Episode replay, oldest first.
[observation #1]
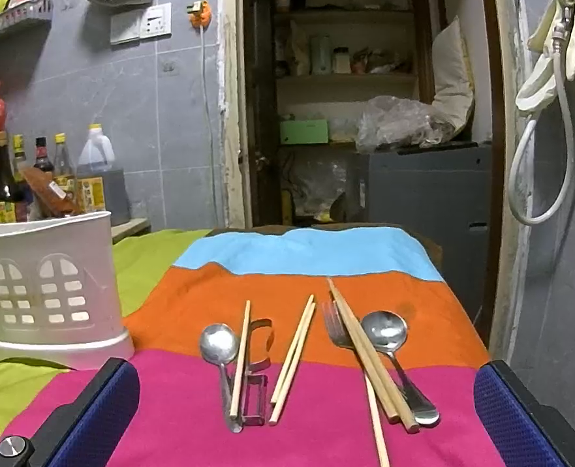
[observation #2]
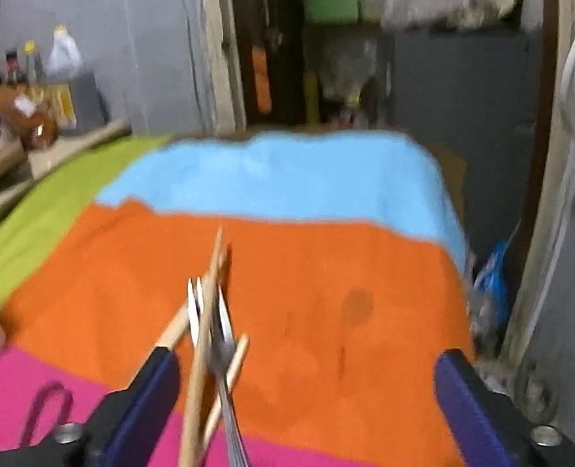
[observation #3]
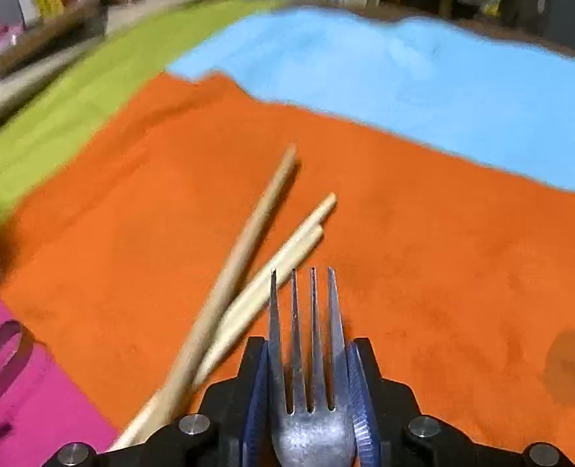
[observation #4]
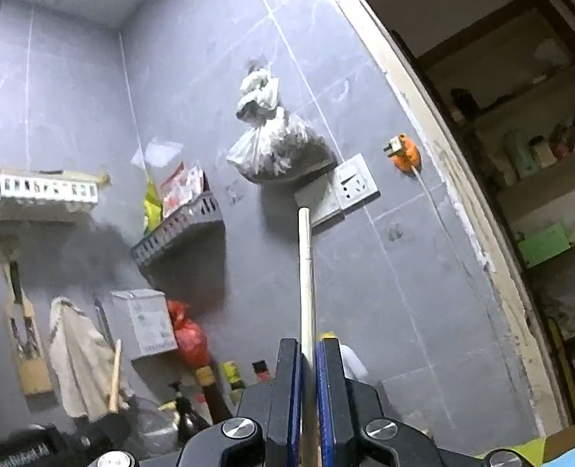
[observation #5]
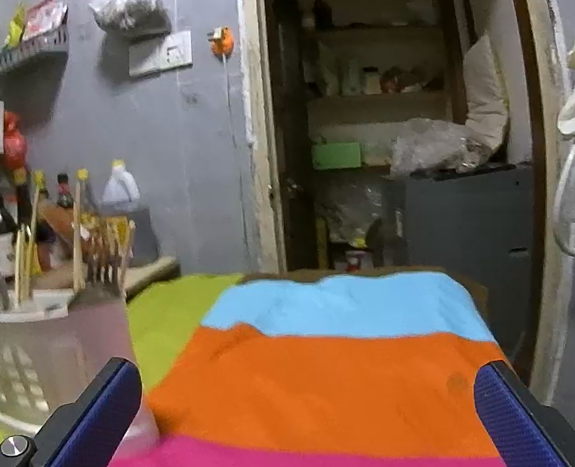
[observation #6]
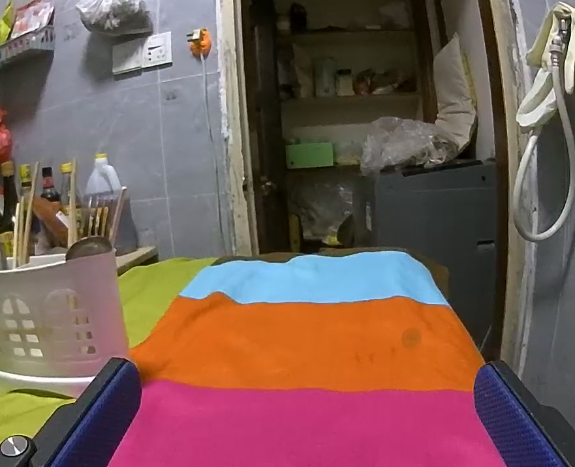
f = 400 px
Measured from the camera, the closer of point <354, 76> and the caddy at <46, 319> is the caddy at <46, 319>.
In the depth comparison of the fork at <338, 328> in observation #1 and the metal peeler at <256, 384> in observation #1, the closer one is the metal peeler.
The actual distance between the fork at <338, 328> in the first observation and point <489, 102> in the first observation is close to 138 centimeters.
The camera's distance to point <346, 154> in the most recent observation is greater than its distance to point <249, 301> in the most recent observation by 162 centimeters.
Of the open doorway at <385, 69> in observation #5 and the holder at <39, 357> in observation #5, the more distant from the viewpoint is the open doorway.
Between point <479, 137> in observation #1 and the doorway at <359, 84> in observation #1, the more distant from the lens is the doorway at <359, 84> in observation #1.
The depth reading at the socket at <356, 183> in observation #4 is 77 centimeters.
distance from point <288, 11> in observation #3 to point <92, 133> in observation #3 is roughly 23 centimeters
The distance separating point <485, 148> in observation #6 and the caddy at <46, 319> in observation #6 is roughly 162 centimeters.
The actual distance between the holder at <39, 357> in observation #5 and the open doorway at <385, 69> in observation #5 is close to 214 centimeters.
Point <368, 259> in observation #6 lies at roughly 62 centimeters from the camera.
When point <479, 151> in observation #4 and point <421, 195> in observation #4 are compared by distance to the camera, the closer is point <421, 195> in observation #4.
